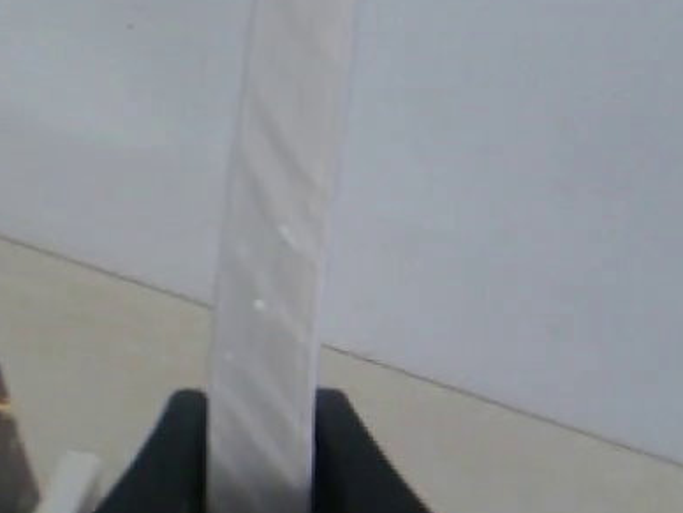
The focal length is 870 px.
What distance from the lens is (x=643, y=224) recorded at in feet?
1.85

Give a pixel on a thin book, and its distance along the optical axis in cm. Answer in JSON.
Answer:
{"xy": [293, 150], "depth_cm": 8.6}

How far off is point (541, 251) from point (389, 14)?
20.5cm

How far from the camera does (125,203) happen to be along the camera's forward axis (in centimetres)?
73.8

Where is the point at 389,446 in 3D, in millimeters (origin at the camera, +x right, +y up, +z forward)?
(39, -155, 726)

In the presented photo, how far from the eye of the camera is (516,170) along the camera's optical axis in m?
0.56

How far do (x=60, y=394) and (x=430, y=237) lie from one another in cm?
33.9

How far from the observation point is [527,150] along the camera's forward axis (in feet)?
1.78

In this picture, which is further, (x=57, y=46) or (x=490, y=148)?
(x=57, y=46)

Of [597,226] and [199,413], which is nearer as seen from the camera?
[199,413]

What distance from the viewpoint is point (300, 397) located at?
89 mm

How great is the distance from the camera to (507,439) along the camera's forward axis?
29.32 inches

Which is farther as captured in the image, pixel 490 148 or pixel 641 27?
pixel 490 148

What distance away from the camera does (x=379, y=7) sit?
49.4cm

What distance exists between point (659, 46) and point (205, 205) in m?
0.37

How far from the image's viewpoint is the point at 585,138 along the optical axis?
0.52 meters

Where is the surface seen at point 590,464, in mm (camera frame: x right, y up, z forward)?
(201, -168, 739)

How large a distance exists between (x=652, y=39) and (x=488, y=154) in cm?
12.3
